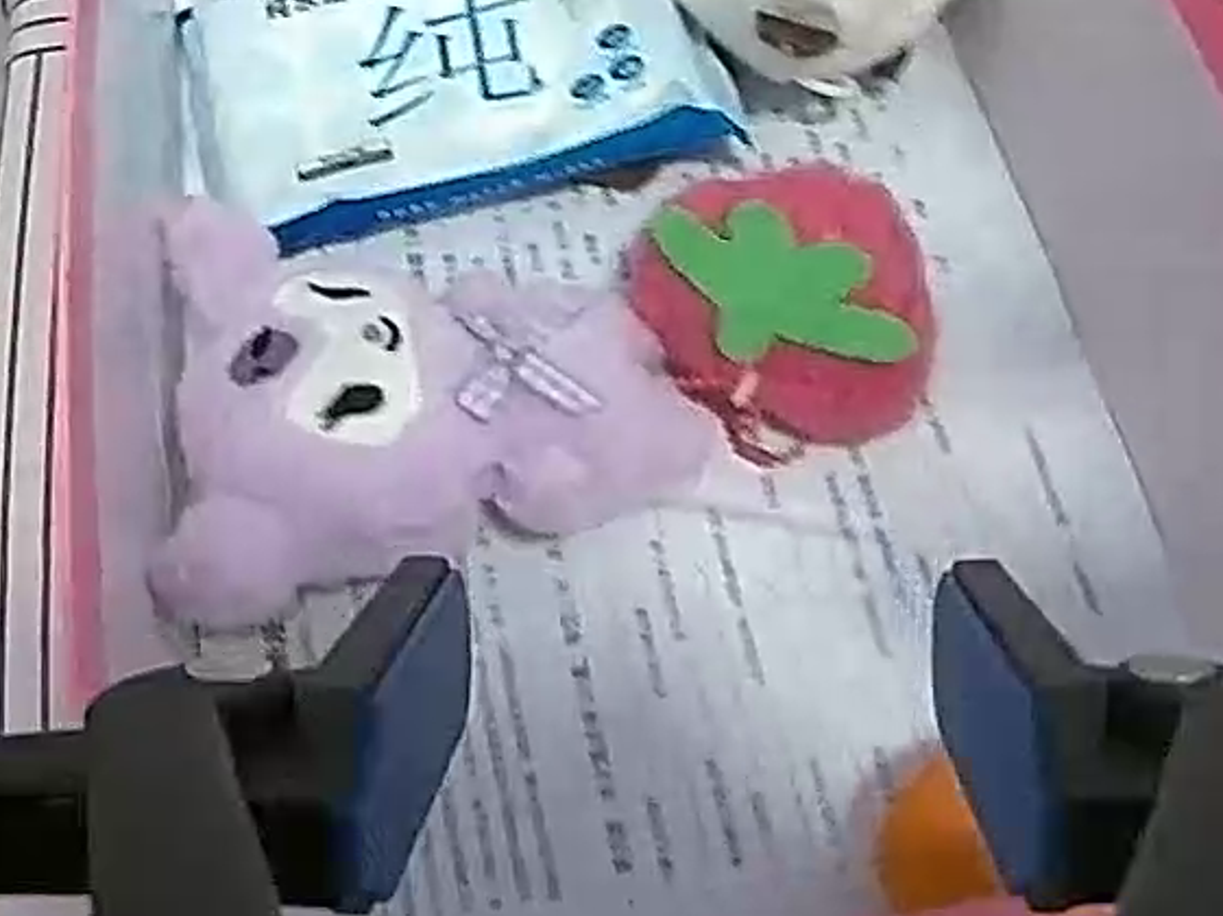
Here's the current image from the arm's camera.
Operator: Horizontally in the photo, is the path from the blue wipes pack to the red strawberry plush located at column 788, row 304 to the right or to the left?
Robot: right
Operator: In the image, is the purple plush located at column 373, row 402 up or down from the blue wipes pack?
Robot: down
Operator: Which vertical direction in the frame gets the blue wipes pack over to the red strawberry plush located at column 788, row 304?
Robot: down
